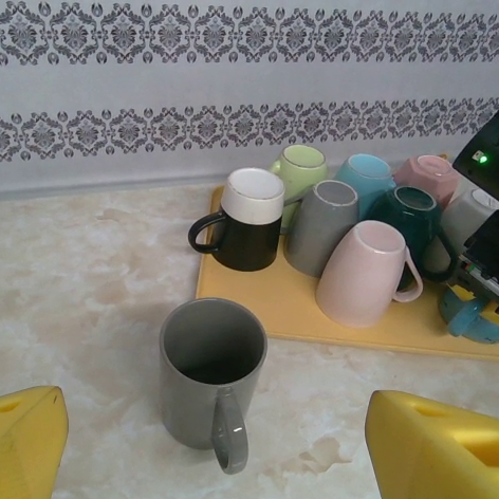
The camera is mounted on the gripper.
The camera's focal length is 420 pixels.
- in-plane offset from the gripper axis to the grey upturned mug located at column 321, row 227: right by 120 millimeters and down by 107 millimeters
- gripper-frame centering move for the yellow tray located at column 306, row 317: right by 101 millimeters and down by 198 millimeters
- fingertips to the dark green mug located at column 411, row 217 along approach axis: 358 millimeters
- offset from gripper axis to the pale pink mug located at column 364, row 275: right by 150 millimeters and down by 130 millimeters
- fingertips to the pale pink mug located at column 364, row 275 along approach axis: 304 millimeters
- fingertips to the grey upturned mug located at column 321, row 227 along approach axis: 375 millimeters
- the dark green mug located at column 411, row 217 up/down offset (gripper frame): down by 87 millimeters
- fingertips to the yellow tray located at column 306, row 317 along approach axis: 327 millimeters
